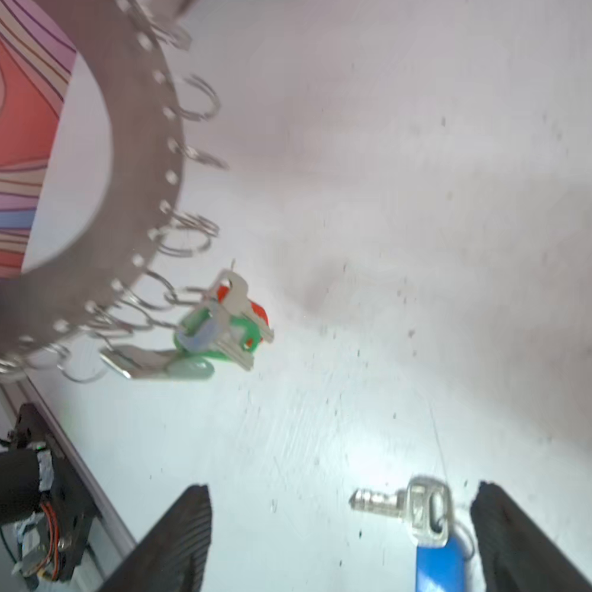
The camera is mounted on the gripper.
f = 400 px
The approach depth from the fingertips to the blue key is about 0.037 meters.
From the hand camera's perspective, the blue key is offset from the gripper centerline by 0.092 meters down.
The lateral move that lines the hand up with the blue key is 0.046 meters to the right.
